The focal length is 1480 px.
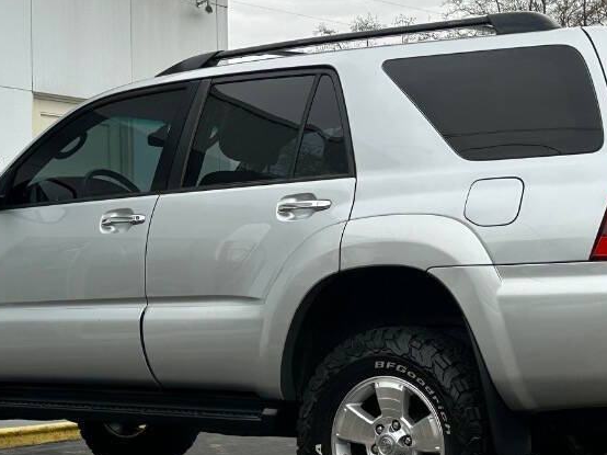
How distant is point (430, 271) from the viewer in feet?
18.9

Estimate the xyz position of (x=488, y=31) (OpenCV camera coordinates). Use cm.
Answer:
(77, -81, 613)

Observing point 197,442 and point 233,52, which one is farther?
point 197,442

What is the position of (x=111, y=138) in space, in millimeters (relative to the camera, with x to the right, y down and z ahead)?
(-948, -438, 7336)

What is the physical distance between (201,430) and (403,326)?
114 cm

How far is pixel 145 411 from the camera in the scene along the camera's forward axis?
6782mm

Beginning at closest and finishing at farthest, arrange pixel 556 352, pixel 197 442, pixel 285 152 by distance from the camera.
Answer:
pixel 556 352 < pixel 285 152 < pixel 197 442

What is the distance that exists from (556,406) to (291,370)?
1225 millimetres

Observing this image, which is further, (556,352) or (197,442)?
(197,442)

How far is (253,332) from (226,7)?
885cm

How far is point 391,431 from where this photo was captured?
5.93 meters

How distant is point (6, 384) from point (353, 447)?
217cm

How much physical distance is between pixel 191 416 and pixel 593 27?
243 centimetres

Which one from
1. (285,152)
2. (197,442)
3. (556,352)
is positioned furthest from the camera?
(197,442)

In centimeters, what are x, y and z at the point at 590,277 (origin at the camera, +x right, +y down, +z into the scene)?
(105, 18, 540)

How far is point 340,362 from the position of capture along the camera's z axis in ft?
19.8

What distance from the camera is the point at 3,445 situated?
1052 cm

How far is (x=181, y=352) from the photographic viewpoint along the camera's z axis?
259 inches

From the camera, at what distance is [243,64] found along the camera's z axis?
22.7 feet

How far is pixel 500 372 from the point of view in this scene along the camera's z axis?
5.59 metres

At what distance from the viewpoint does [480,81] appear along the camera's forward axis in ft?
19.6

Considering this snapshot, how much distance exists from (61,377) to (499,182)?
2564mm
